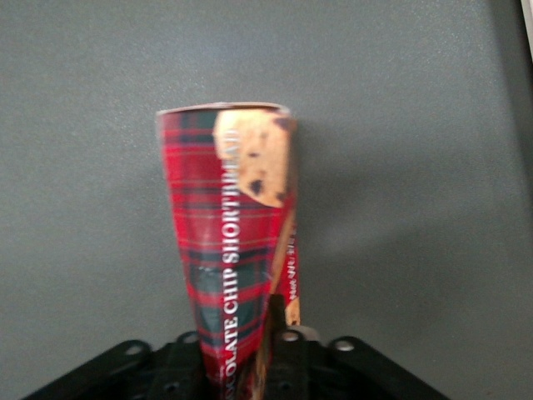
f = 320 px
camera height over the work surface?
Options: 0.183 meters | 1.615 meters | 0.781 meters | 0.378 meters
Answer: 0.183 meters
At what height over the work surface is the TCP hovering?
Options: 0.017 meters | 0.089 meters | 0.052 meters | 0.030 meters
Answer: 0.030 meters
